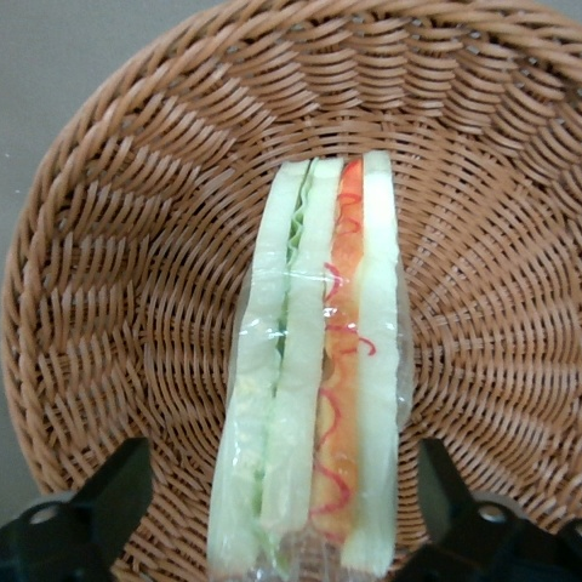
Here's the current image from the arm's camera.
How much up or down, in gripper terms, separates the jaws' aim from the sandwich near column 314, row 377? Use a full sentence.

On the wrist cam picture, the sandwich near column 314, row 377 is away from where the fingers aim, vertically, by 3 cm up.

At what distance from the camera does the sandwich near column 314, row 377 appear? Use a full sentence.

The sandwich near column 314, row 377 sits 14 cm from the camera.

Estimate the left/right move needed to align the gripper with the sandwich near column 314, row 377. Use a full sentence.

The side-to-side move that centers the gripper on the sandwich near column 314, row 377 is 1 cm right.

